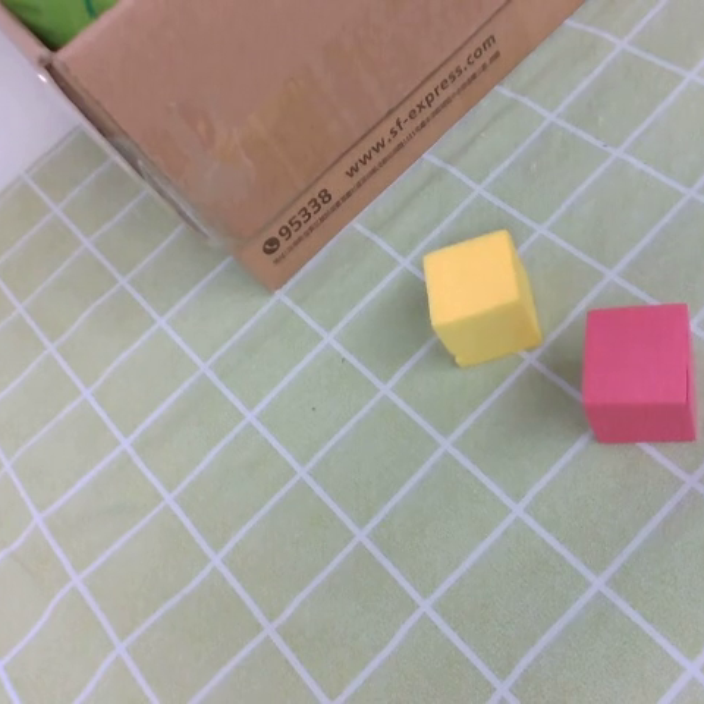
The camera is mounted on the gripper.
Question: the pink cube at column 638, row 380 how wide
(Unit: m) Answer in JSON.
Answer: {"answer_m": 0.036}

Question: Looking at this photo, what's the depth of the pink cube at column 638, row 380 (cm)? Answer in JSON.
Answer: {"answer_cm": 29.3}

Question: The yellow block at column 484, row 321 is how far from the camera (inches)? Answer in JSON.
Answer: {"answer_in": 13.2}

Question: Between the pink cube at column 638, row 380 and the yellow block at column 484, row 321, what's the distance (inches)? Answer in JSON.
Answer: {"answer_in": 2.6}

